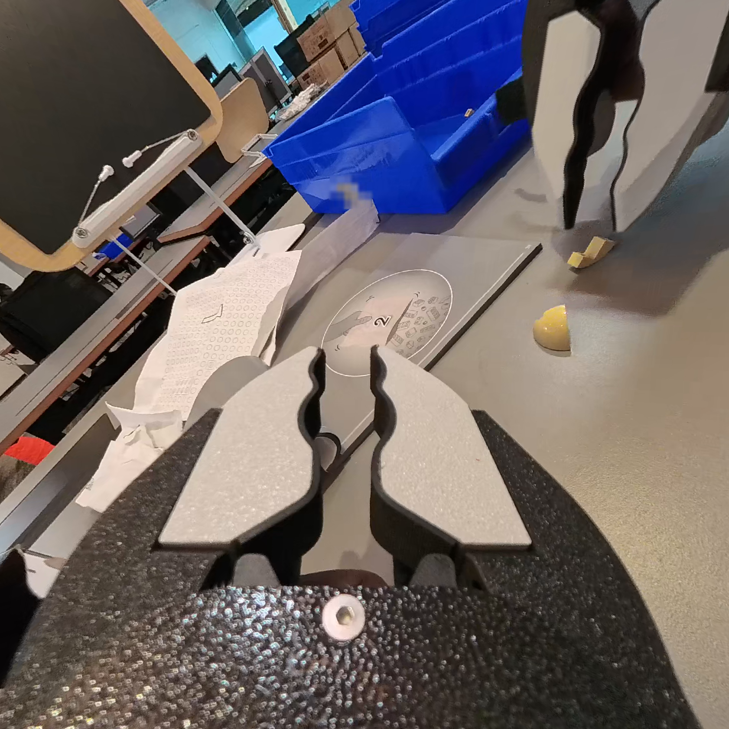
Question: The surface at (686, 273) — depth in inches? Say it as you would aloud.
Answer: seven inches

Question: Let me know the depth of the surface at (444, 434). (in inches) Say it as you would aloud.
Answer: three inches

Question: distance from camera to the surface at (355, 73) in inches? Say it as you would aloud.
Answer: twenty inches

Question: Depth of the surface at (382, 457) from the viewer in inches? Say it as you would aloud.
Answer: three inches

Question: In this picture, how far from the camera is the surface at (486, 283) in inches? Say it as you would aloud.
Answer: nine inches

Question: How far does the surface at (193, 489) lie from the point of view of this shot in inches? Say it as you would aloud.
Answer: three inches

Question: What distance separates the surface at (486, 283) from the surface at (382, 457) in inches? Say it as you would aloud.
Answer: seven inches

